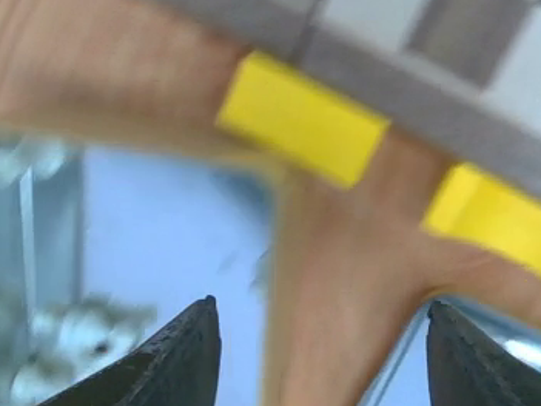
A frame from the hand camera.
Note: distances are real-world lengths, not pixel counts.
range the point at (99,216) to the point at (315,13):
12.3 centimetres.
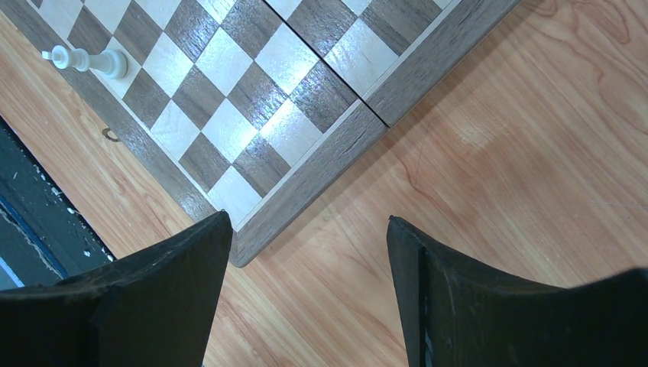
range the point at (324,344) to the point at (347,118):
17.6 centimetres.
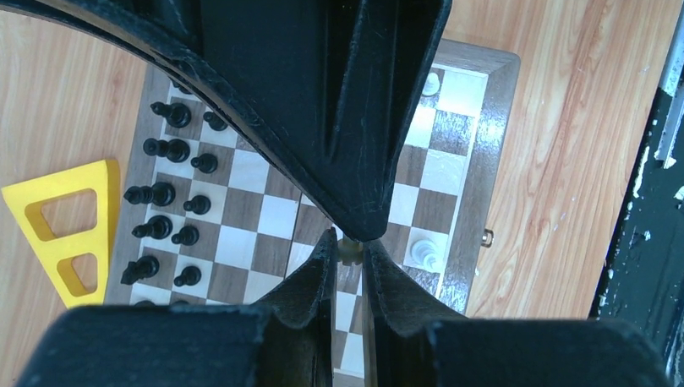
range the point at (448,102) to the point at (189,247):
23.3 centimetres.
